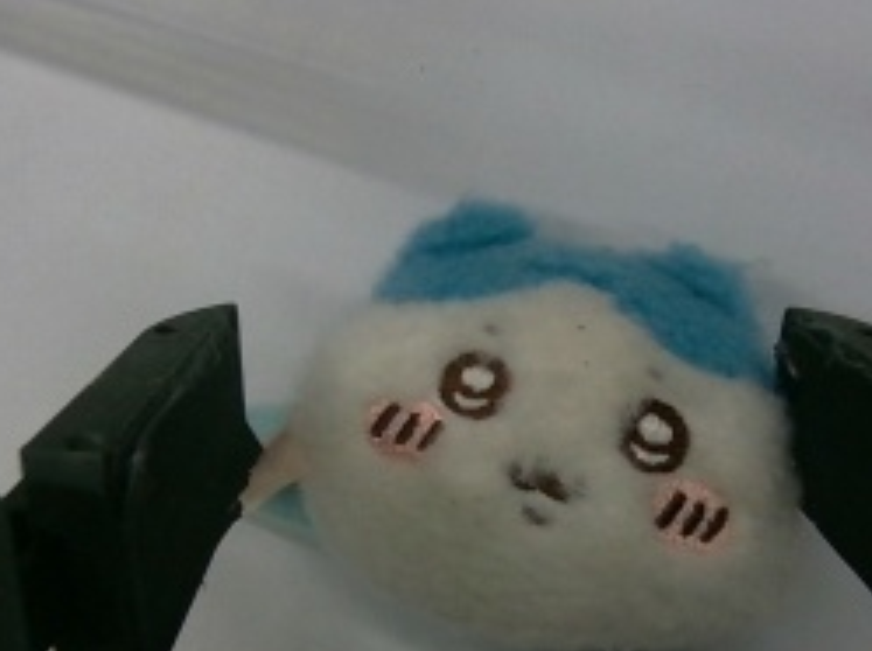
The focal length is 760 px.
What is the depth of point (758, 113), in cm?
12.5
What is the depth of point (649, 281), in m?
0.093
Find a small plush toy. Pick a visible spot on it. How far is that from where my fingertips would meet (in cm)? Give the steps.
Where the fingertips would meet: at (500, 348), depth ≈ 11.2 cm
Small plush toy: at (530, 442), depth ≈ 8.3 cm
Forward = object depth − fingertip depth = 8.3 − 11.2 = -2.9 cm
Right of the fingertips ≈ 0.1 cm
Down from the fingertips ≈ 0.9 cm
Total distance = √(forward² + right² + down²) = √((-2.9)² + 0.1² + 0.9²) = 3.0 cm
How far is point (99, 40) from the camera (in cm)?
14.4
